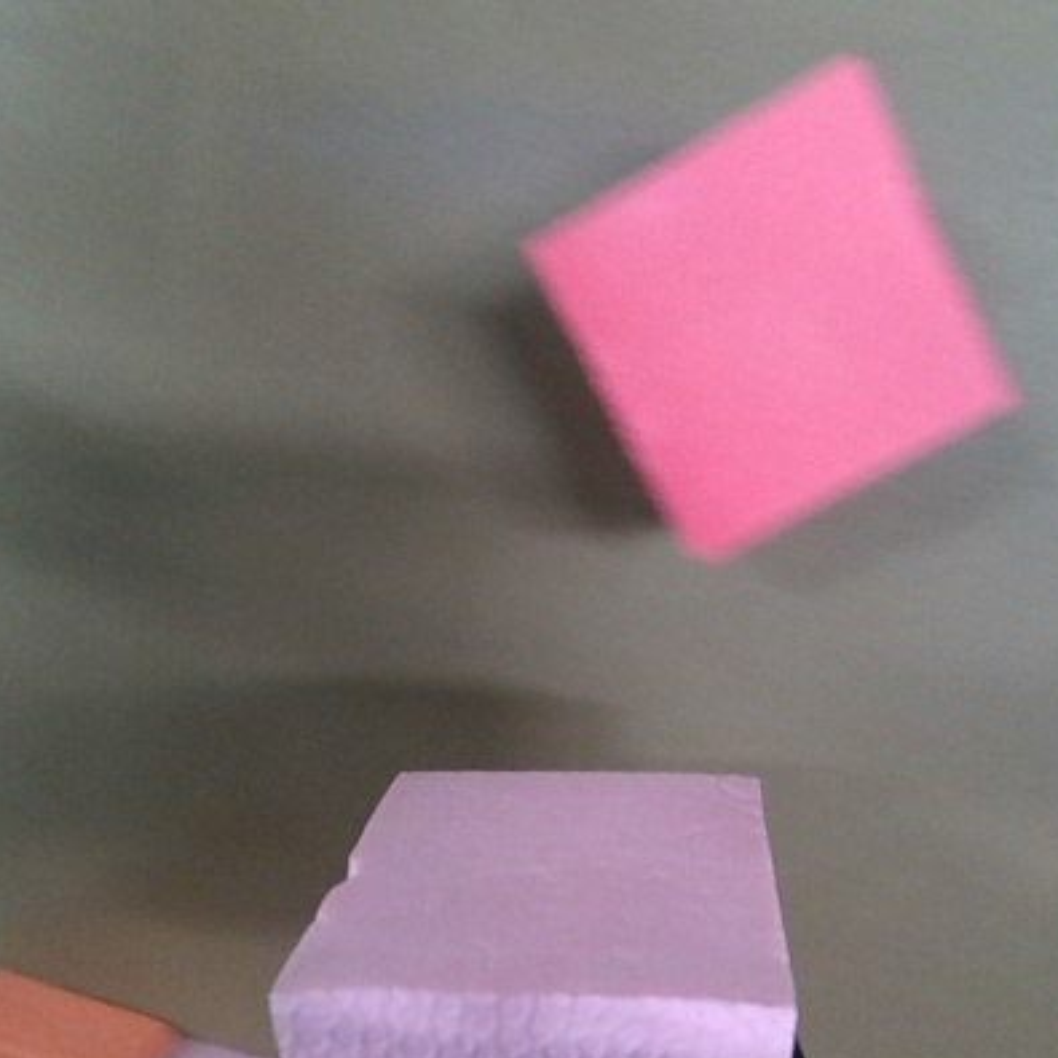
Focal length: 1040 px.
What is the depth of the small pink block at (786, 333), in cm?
16.8
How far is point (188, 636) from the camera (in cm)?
25.3
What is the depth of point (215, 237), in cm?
23.0
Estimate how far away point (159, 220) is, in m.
0.23
